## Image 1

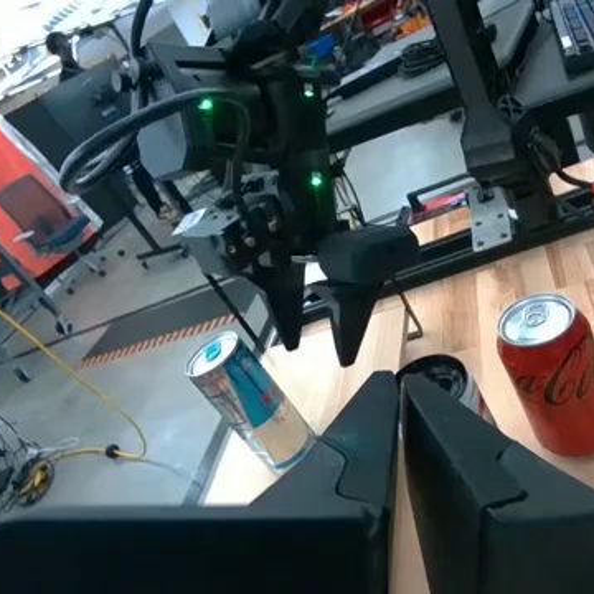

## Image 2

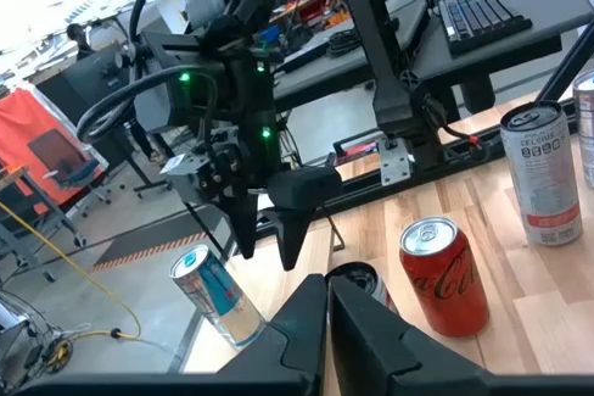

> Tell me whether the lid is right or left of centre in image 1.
right
